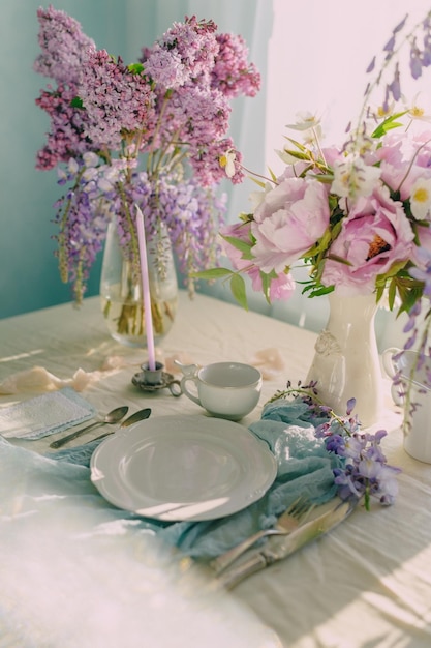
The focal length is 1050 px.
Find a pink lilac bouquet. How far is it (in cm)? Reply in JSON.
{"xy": [140, 139], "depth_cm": 161.8}
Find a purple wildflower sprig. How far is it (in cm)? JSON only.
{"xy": [349, 448], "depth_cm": 131.5}
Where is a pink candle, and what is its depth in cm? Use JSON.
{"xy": [145, 290], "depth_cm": 156.3}
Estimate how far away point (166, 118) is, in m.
1.655
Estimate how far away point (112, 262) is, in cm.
173.0
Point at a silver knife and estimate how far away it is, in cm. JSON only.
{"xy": [286, 543], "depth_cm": 120.5}
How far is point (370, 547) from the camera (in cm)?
124.2
